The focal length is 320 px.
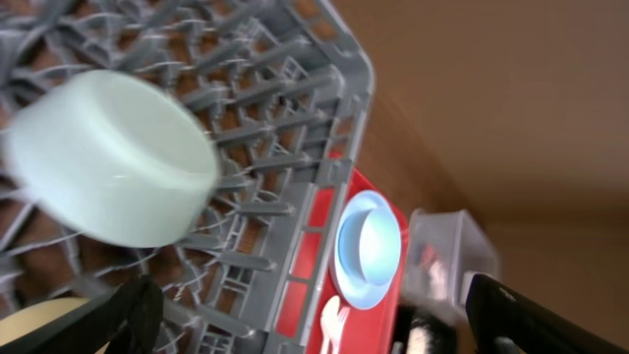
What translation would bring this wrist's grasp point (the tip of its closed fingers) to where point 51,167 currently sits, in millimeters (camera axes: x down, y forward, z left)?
(-39, 59, 128)

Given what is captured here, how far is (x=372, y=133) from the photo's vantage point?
1.879 ft

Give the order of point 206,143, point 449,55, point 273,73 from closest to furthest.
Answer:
point 206,143 < point 273,73 < point 449,55

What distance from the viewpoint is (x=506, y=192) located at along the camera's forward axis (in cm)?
86.5

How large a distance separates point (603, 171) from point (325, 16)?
712 mm

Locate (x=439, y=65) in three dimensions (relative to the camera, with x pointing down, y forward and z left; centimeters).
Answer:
(-18.6, 52.6, -20.7)

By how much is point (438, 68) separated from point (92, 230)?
53.4 cm

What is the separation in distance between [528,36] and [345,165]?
1.091 feet

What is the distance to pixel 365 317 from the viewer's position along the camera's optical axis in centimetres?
51.2

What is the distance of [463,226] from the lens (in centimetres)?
59.6

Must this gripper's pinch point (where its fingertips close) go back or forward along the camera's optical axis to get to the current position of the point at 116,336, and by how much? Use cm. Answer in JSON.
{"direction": "back", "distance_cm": 1.9}

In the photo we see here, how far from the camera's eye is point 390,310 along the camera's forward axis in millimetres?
567

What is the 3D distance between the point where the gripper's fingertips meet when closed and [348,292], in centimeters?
40.3

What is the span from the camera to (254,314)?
319mm

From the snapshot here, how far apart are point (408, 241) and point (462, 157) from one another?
0.938 feet

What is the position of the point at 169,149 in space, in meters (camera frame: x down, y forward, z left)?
(-0.016, 0.186, 0.085)

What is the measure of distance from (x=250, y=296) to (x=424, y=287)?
395mm

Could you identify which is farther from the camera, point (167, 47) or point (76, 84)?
point (167, 47)

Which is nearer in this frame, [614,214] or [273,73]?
[273,73]

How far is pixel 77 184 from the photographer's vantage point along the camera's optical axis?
0.157 m

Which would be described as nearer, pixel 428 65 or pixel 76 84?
pixel 76 84

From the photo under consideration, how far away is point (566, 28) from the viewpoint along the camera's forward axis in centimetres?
41.2

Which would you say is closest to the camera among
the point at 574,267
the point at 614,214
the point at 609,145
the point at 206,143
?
the point at 206,143

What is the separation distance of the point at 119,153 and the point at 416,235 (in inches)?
23.74

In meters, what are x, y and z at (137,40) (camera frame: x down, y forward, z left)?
(-0.120, 0.277, 0.156)

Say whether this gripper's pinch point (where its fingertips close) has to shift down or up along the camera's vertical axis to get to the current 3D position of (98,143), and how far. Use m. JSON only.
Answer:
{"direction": "up", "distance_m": 0.051}

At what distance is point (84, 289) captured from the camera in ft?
0.699
